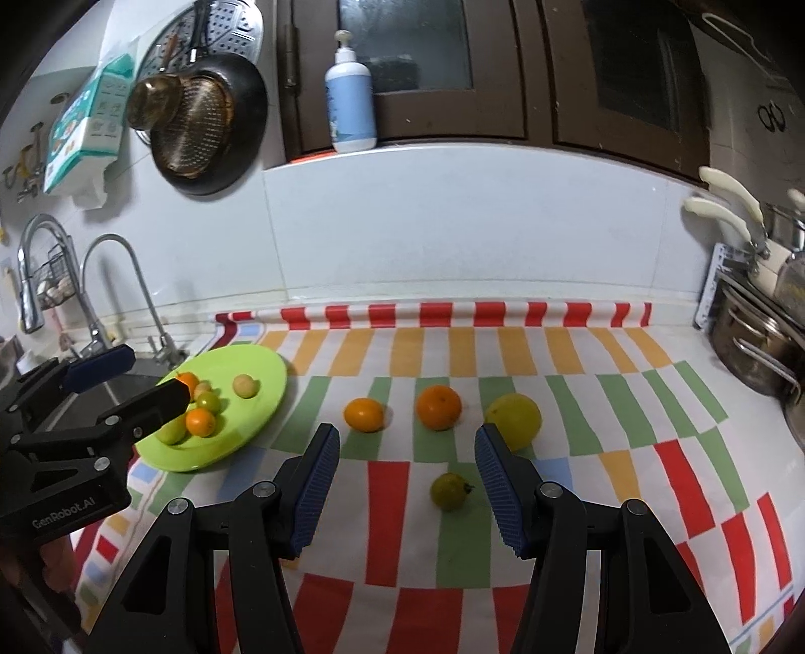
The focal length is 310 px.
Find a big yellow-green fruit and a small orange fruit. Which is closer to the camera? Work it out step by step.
Big yellow-green fruit: pixel (517, 418), depth ≈ 23.2 cm
Small orange fruit: pixel (363, 414), depth ≈ 27.6 cm
Depths: 23.2 < 27.6
Closer: big yellow-green fruit
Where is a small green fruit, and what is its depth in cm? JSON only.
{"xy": [451, 491], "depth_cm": 20.5}
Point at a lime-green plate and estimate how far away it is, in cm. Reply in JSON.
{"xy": [262, 383], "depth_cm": 34.2}
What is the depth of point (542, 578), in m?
0.045
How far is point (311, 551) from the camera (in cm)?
18.5
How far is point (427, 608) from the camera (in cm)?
14.7
